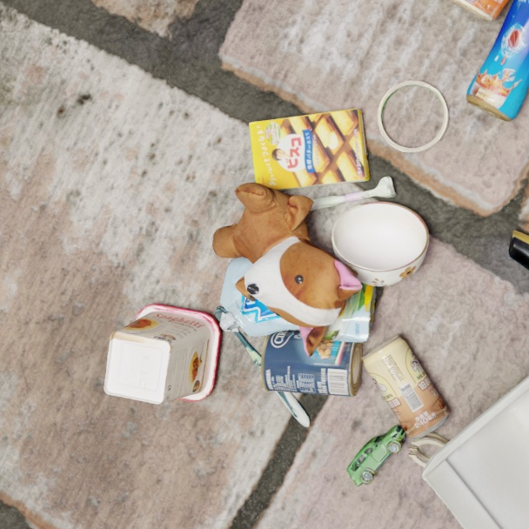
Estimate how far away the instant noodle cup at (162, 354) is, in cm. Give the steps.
Edge pixels: (107, 355), (219, 355)
Actual size ≈ 13.7 cm
Size in pixels = 219 - 107 = 112 px
Focal length ≈ 800 px
Distance = focal length · actual size / size in pixels = 800 · 13.7 / 112 = 97.9 cm
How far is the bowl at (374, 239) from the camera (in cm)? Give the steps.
Edge pixels: (331, 243), (429, 243)
Actual size ≈ 11.6 cm
Size in pixels = 429 - 331 = 98 px
Distance = focal length · actual size / size in pixels = 800 · 11.6 / 98 = 94.7 cm
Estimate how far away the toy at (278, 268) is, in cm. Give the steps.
Edge pixels: (236, 188), (354, 295)
Actual size ≈ 18.1 cm
Size in pixels = √((354 - 236)² + (295 - 188)²) = 159 px
Distance = focal length · actual size / size in pixels = 800 · 18.1 / 159 = 91.1 cm
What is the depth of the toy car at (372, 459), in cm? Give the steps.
Edge pixels: (401, 426), (352, 480)
Actual size ≈ 8.9 cm
Size in pixels = √((401 - 352)² + (480 - 426)²) = 73 px
Distance = focal length · actual size / size in pixels = 800 · 8.9 / 73 = 97.5 cm
